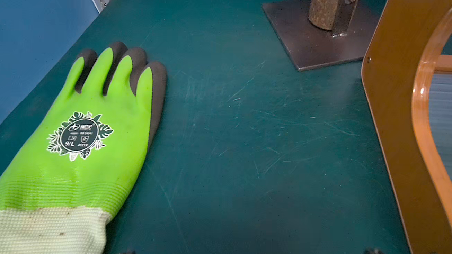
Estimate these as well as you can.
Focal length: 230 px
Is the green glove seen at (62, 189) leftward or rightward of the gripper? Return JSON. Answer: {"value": "left"}
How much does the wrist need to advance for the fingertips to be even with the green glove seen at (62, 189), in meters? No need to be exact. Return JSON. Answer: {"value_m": 0.06}
